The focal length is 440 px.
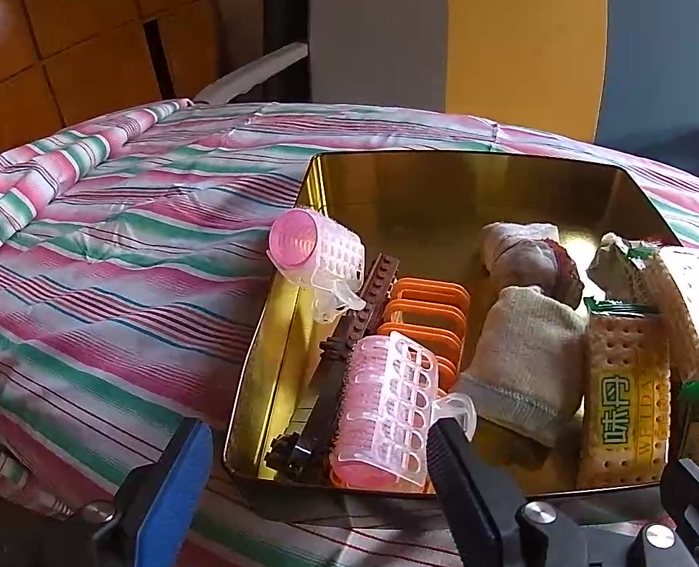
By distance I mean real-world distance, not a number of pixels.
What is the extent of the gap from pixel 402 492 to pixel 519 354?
9.1cm

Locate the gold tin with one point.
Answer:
(394, 188)

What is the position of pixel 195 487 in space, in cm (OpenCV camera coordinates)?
(-3.7, 5.0, 9.4)

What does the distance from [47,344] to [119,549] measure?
295mm

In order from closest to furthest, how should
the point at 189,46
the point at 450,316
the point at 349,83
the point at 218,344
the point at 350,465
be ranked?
the point at 350,465
the point at 450,316
the point at 218,344
the point at 349,83
the point at 189,46

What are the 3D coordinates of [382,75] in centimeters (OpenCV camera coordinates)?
(8.8, -52.5, 102.0)

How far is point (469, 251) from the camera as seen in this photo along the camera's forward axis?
1.052ft

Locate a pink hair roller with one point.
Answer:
[390,413]

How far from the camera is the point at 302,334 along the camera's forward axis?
0.263 meters

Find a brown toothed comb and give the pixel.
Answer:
(344, 353)

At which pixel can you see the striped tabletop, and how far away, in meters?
(79,266), 0.358 meters

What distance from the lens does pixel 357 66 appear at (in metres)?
1.034

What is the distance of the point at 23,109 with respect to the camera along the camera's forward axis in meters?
0.778

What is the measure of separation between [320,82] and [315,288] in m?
1.024

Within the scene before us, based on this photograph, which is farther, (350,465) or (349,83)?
(349,83)

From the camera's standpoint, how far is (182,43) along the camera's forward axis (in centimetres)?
121.4

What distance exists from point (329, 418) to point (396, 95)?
100.0 cm

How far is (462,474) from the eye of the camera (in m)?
0.088

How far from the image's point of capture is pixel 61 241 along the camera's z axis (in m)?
0.396

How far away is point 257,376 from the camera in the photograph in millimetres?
201

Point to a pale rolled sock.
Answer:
[526, 370]

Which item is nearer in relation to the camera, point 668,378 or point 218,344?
point 668,378
